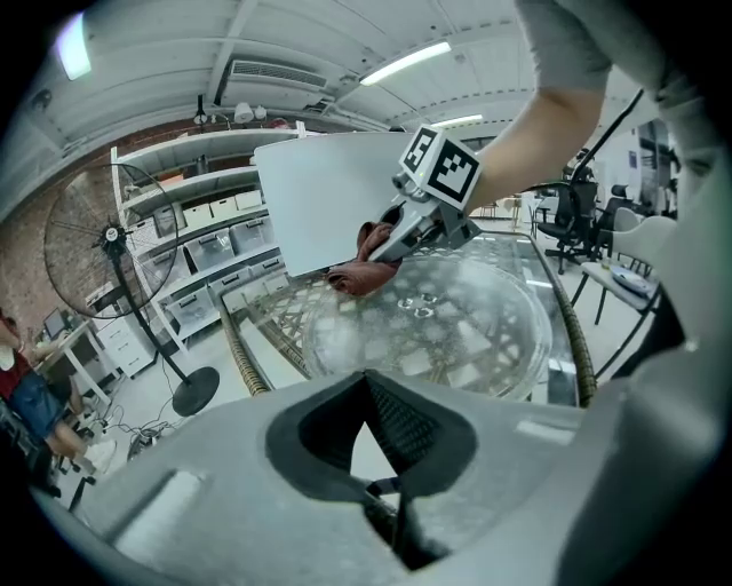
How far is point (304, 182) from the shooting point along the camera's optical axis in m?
0.266

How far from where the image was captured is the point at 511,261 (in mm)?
295

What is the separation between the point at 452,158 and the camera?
0.471 feet

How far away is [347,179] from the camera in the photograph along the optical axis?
29.0cm

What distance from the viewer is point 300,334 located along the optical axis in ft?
0.677

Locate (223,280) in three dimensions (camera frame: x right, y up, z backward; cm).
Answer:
(-137.1, 8.0, -138.9)

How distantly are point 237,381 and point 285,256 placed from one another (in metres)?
1.138

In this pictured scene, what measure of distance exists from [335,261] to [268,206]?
16.4 centimetres

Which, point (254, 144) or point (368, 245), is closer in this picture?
point (368, 245)

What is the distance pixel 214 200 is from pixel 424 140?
2472 millimetres

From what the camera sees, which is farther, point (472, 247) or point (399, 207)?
point (472, 247)

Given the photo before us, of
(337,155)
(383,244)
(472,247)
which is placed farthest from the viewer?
(472,247)

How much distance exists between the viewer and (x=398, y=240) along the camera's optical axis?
213 mm

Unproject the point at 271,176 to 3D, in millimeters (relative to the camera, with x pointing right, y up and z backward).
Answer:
(-159, 191, -241)

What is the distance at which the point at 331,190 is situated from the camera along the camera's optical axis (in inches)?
11.38

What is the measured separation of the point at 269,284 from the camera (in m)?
0.376

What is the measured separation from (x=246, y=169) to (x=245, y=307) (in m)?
1.833
